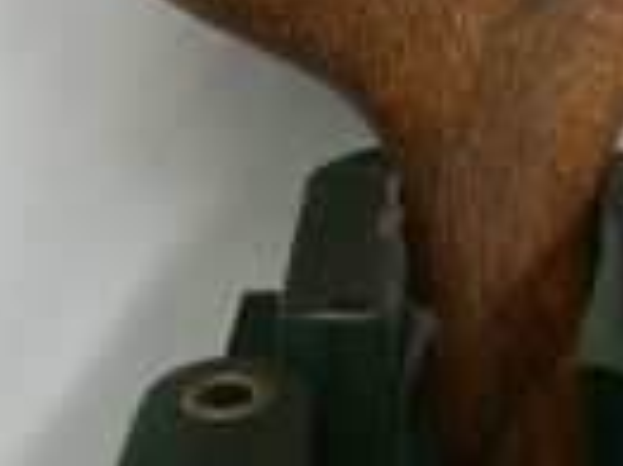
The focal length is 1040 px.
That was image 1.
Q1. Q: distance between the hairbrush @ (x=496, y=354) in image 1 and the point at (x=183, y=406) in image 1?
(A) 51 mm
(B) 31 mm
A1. B

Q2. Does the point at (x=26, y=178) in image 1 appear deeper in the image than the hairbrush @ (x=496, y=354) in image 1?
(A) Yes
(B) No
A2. A

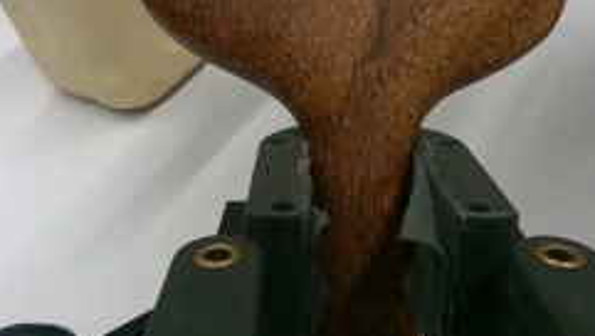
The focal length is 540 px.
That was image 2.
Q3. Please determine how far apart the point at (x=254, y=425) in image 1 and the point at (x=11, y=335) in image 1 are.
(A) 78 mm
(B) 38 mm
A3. A

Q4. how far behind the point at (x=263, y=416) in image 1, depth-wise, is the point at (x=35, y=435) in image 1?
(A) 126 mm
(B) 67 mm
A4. B

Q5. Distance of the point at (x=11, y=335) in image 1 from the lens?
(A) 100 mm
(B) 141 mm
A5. B

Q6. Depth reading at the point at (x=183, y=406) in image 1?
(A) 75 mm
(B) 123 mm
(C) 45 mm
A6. A

